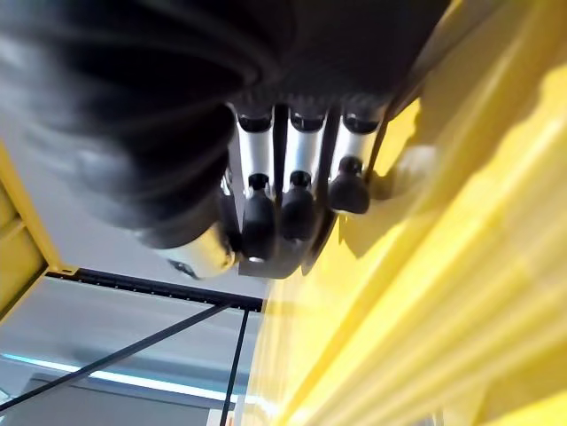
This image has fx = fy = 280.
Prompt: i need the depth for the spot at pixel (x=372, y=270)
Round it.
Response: 5 in.

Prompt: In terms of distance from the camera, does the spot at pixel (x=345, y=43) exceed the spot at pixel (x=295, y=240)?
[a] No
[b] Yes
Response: a

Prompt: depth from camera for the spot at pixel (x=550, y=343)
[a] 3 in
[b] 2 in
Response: a

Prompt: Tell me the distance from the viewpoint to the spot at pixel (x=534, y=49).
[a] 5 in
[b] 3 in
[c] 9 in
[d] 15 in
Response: b

